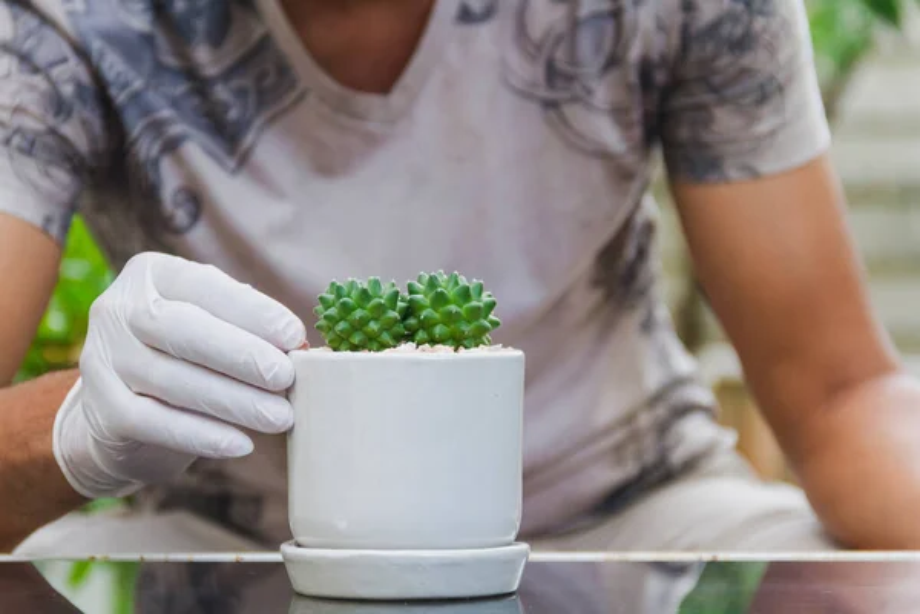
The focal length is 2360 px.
Q: How far is the ceramic saucer seen at <404, 571> from me, looking through this camera in feet?
A: 3.2 feet
Q: How far is the cactus cluster seen at <407, 313> from me, looking through this camera in feet?
A: 3.3 feet
Q: How far is the white latex glove seen at <174, 376> from me, looking through this camera in feet?
A: 3.6 feet
Q: How far is the white ceramic pot seen at <405, 448> from me, looking through this camera in feet?
A: 3.2 feet
Q: How far is pixel <601, 295> from me, looking through this camera in feet?
A: 5.1 feet
